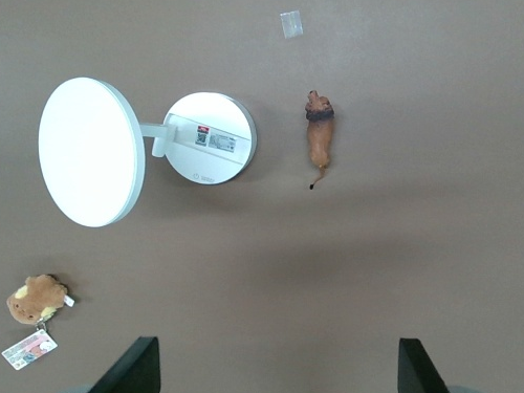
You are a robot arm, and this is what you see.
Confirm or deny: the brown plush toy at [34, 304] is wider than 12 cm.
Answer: no
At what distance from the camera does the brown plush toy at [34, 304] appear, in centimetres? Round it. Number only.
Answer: 59
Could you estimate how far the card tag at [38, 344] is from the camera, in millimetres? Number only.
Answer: 637
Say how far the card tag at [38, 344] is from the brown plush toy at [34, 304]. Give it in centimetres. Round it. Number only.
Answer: 9
